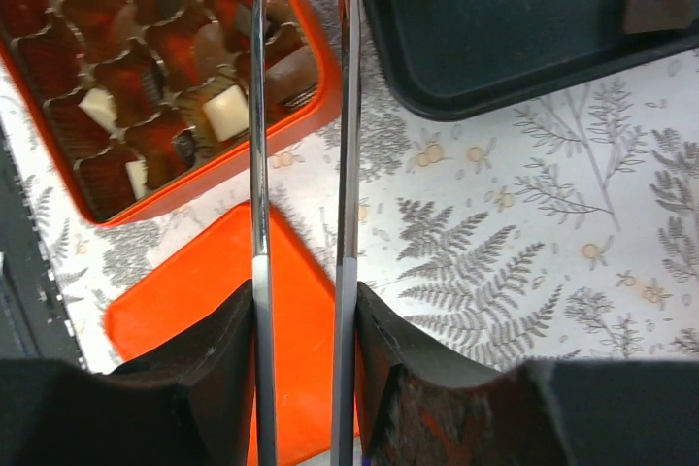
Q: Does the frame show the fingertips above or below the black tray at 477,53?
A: below
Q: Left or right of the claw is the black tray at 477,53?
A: right
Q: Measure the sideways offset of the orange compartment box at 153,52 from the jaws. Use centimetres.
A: left 9.2
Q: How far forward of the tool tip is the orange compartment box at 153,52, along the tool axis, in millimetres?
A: 164
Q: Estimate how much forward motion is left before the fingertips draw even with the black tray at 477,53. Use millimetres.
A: 155
